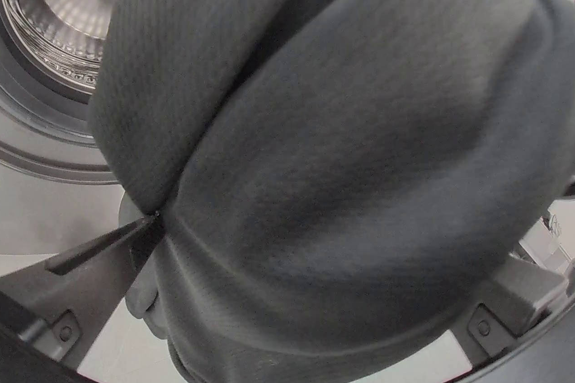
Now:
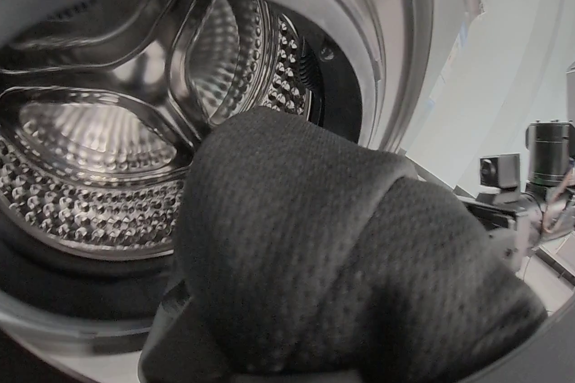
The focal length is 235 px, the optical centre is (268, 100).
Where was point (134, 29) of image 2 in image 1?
out of view
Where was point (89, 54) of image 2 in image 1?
out of view
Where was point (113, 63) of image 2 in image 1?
out of view
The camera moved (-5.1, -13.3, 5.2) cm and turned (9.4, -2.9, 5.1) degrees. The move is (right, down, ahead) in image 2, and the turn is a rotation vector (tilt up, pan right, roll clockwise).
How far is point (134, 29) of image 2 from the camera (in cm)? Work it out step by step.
Match in image 1: out of view, so can't triangulate
Estimated depth: about 29.5 cm
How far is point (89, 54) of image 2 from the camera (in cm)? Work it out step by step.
Match in image 1: out of view, so can't triangulate
Estimated depth: about 27.6 cm
